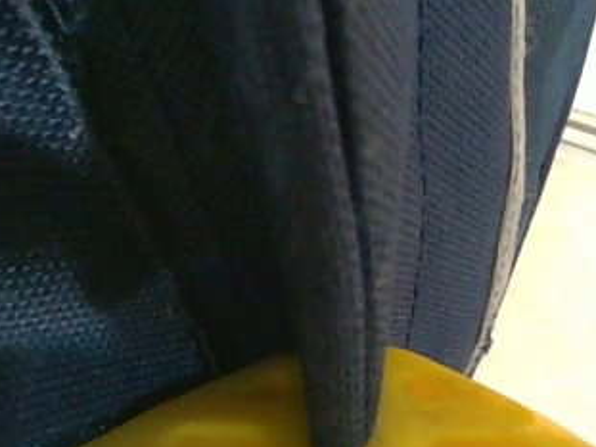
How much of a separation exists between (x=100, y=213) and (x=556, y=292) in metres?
0.682

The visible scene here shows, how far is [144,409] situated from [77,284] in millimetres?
19

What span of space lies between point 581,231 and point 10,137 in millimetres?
715

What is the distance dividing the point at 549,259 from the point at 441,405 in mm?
675

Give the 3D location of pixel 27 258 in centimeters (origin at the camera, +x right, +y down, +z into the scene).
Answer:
(-2.4, 0.3, 6.9)

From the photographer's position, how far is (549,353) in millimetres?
678

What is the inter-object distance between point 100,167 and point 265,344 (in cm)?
2.8

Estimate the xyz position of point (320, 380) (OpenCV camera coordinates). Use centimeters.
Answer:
(0.2, 1.4, 6.8)

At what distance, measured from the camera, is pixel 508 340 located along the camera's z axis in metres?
0.693

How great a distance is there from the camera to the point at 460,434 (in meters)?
0.071

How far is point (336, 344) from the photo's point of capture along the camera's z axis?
0.066 m

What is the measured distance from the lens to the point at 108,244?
73mm

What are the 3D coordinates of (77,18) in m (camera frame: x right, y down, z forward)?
(-0.018, -0.017, 0.060)

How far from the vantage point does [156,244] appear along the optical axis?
76 mm

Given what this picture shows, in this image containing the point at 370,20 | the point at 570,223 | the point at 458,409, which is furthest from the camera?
the point at 570,223

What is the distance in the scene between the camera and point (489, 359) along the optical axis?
0.691 meters

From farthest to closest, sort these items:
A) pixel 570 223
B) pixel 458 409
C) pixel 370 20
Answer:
pixel 570 223 → pixel 458 409 → pixel 370 20

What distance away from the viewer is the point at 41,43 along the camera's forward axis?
60mm

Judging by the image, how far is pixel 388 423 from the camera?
2.89 inches

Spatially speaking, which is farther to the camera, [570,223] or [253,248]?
[570,223]

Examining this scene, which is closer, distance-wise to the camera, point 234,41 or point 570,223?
point 234,41

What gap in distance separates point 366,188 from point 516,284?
68.4 cm
